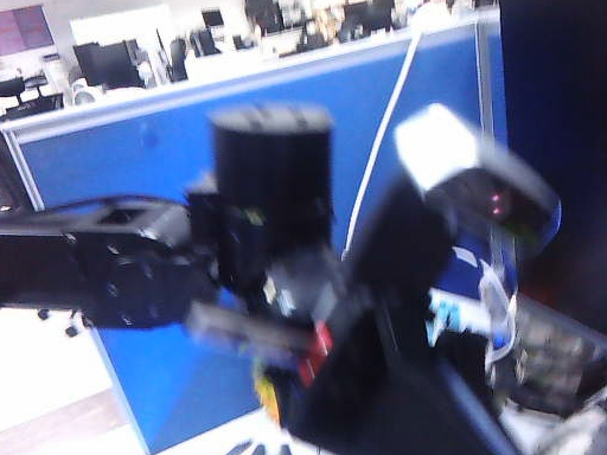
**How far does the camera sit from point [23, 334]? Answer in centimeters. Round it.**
approximately 309 cm

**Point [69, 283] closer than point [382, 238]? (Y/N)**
N

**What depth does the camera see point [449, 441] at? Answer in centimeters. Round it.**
approximately 17 cm

